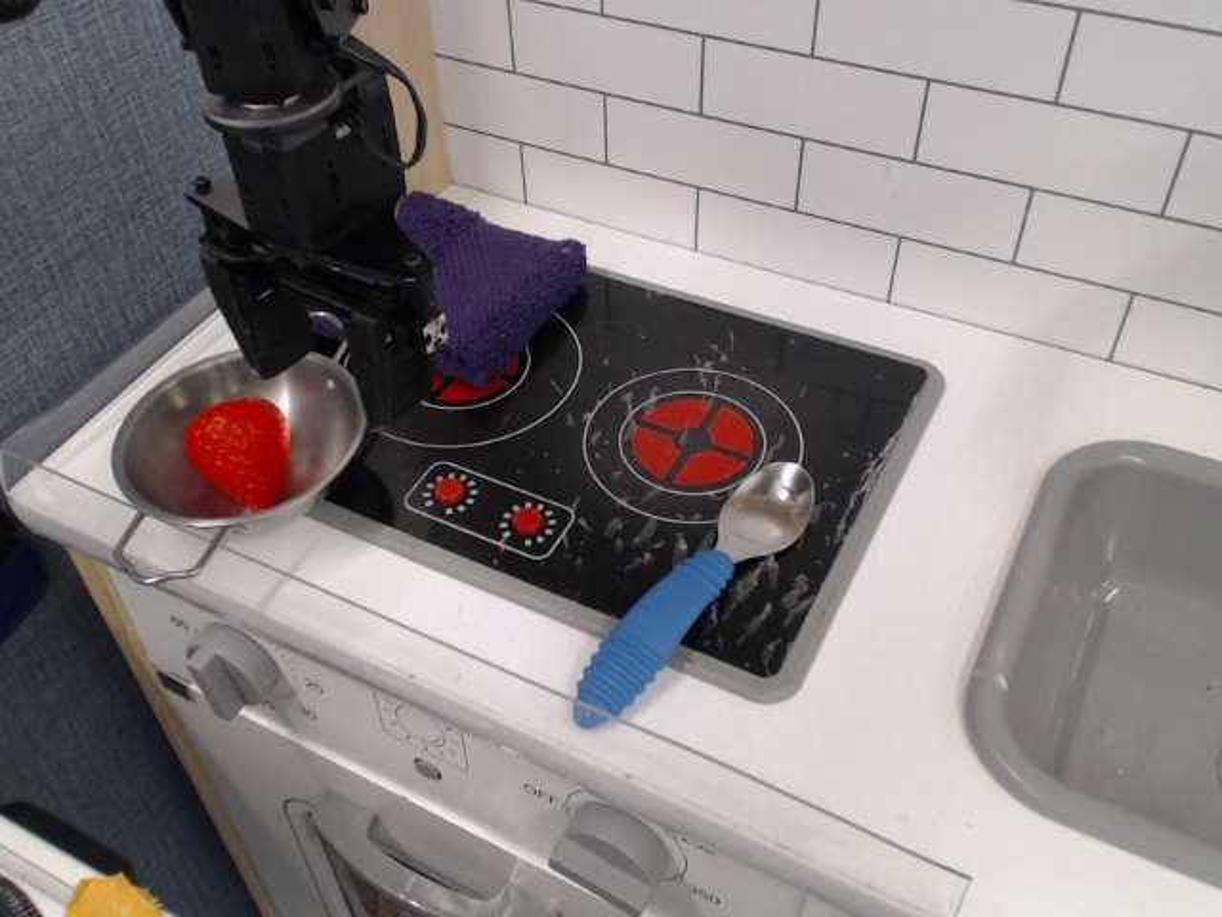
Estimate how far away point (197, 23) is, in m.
0.311
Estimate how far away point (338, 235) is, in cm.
35.7
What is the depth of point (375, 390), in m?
0.370
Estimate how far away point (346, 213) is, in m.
0.358
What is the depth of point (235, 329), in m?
0.398
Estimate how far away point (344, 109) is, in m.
0.342
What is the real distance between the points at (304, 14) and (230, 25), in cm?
2.0
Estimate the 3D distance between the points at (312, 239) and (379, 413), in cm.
6.0
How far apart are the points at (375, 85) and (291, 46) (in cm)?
3.8
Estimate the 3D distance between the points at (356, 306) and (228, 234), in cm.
5.8
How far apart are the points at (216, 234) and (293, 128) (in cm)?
7.7
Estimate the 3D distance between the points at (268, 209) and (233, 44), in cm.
5.1
